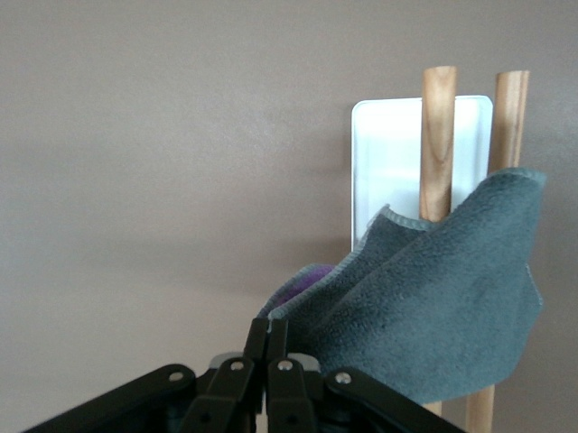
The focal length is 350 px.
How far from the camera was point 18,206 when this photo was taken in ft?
1.141

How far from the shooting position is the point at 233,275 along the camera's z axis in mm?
333

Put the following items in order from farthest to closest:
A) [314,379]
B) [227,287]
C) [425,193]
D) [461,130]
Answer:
1. [227,287]
2. [461,130]
3. [425,193]
4. [314,379]

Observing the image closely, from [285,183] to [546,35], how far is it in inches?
8.92

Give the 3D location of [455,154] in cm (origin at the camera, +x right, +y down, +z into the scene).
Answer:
(13.1, -5.3, 27.8)

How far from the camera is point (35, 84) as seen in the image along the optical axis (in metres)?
0.319

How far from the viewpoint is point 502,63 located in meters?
0.266

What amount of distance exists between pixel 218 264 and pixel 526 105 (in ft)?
0.959

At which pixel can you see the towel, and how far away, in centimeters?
(433,308), 15.3 centimeters

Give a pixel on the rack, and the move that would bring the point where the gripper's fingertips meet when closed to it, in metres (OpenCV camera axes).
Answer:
[438,144], offset (0.079, -0.098, -0.001)

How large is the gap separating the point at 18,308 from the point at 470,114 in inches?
18.90

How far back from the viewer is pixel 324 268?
181mm

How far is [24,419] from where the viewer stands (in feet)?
1.332

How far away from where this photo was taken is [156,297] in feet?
1.146

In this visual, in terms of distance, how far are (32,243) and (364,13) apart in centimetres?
38.0

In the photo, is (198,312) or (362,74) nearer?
(362,74)

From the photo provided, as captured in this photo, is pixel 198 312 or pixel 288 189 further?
pixel 198 312

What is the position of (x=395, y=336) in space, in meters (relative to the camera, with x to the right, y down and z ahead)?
(0.045, 0.051, 0.151)

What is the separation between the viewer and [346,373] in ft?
0.364
